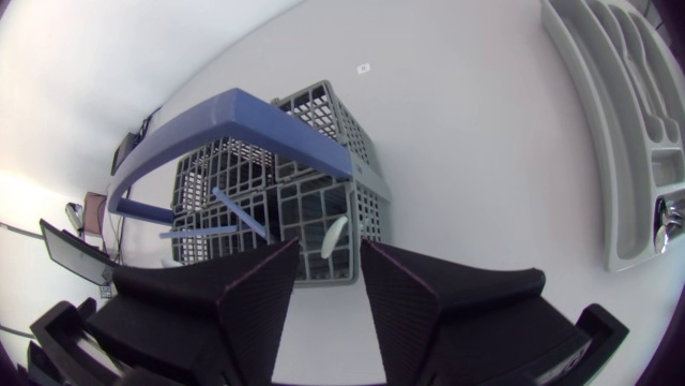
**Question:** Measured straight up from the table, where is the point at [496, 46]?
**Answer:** It's 0.0 cm up.

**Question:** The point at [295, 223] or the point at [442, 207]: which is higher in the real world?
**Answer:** The point at [295, 223] is higher.

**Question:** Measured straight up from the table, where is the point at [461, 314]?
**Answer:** Its height is 20.6 cm.

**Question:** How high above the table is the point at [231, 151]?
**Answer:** Its height is 11.2 cm.

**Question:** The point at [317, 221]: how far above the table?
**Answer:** It's 12.7 cm up.

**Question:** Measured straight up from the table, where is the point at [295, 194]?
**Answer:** It's 12.9 cm up.

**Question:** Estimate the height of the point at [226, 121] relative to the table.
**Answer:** Its height is 20.3 cm.

